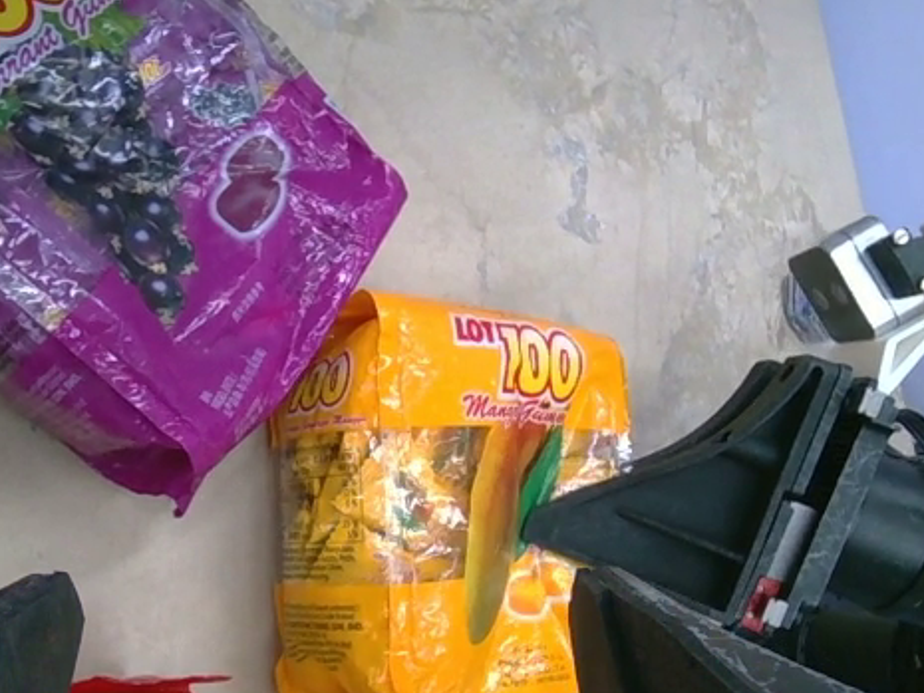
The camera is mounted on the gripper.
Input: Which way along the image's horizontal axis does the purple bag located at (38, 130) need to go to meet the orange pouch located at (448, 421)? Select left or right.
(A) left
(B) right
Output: (B)
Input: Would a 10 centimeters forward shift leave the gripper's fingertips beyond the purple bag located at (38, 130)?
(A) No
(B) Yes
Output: (A)
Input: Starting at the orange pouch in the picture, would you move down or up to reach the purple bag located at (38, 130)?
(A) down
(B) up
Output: (B)
